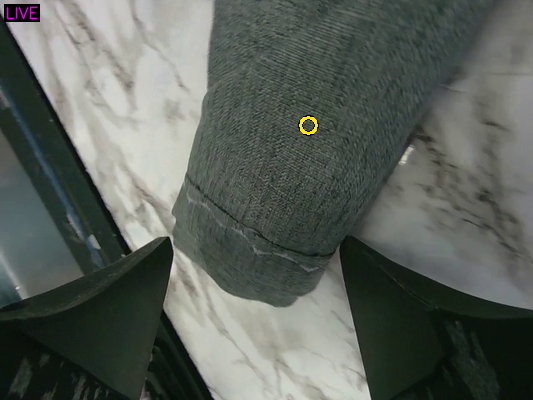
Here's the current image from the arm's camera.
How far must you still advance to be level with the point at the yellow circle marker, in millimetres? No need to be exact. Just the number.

10

